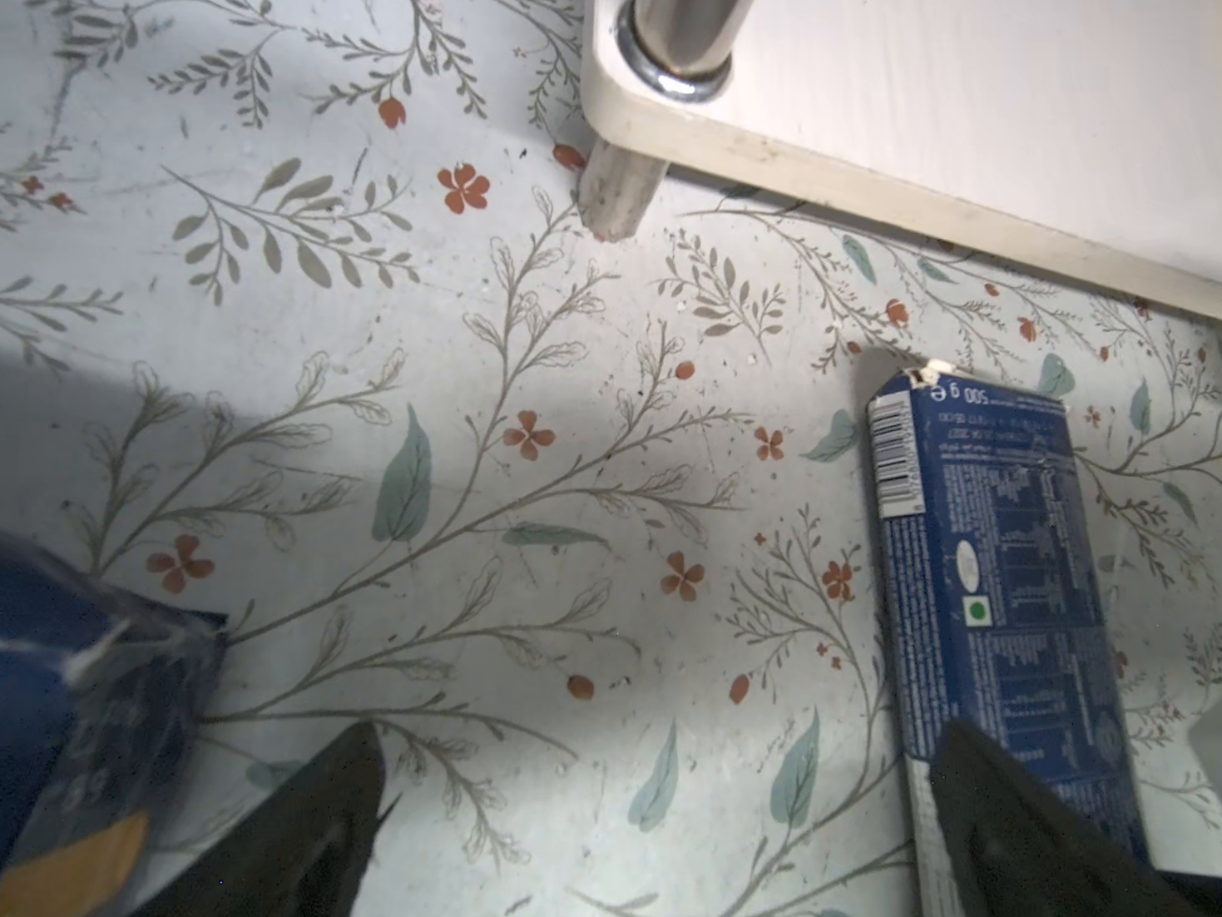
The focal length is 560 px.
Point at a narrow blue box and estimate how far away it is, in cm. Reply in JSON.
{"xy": [998, 631], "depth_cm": 17.0}
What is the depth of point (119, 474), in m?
0.132
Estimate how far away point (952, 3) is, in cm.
18.8
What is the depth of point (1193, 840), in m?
0.219
